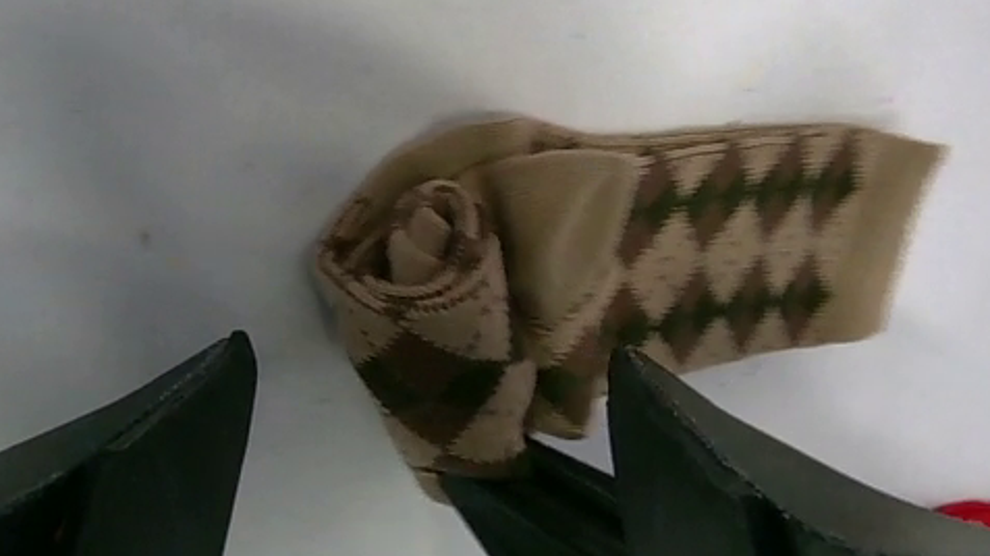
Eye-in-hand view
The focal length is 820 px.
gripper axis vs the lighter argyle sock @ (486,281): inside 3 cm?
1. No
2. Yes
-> 2
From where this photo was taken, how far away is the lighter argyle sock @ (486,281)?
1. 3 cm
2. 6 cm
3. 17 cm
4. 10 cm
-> 3
